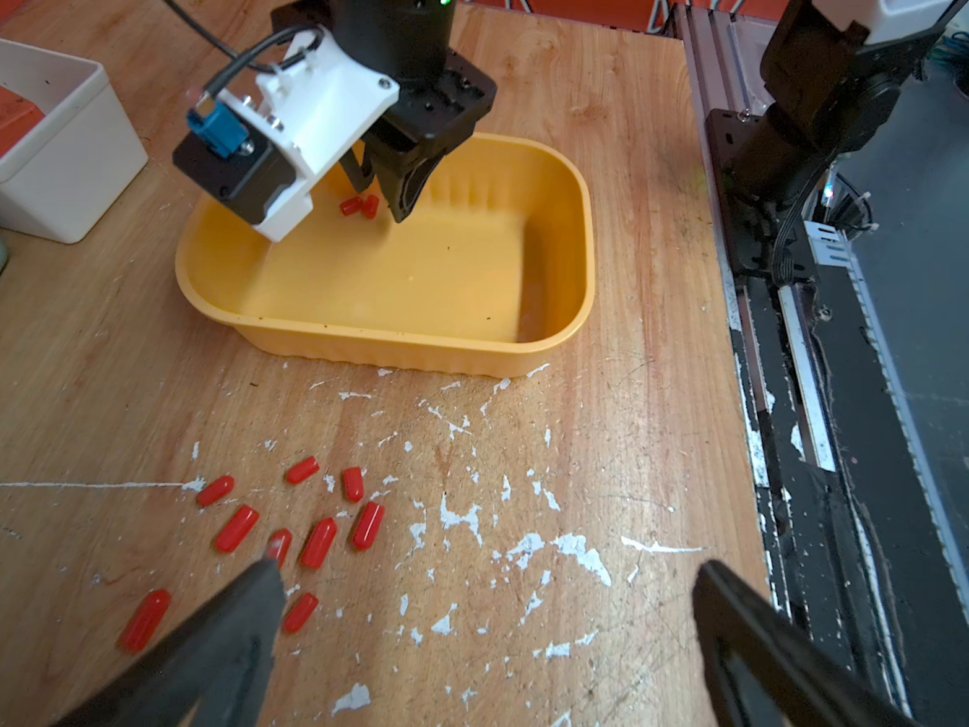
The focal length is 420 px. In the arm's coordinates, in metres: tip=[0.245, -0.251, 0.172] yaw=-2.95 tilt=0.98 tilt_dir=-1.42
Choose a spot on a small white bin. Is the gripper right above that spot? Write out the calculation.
Small white bin: at (56, 181)
Where the gripper would land: (464, 585)
Error right in the image: about -0.280 m
Error up in the image: about 0.222 m
Image right, in the arm's axes = (cos(yaw), sin(yaw)) = (cos(-2.95), sin(-2.95)) = (-0.982, -0.190)
Image up, in the arm's axes = (-sin(yaw), cos(yaw)) = (0.190, -0.982)
Move = error right * image right + error up * image up = -0.280 * (-0.982, -0.190) + 0.222 * (0.190, -0.982) = (0.317, -0.165) m
Target = tip + move = (0.245, -0.251) + (0.317, -0.165) = (0.562, -0.416) m
Length of the move = sqrt(0.317^2 + (-0.165)^2) = 0.357 m
Lined up (within 0.02 m)? 0.357 >= 0.02, so no
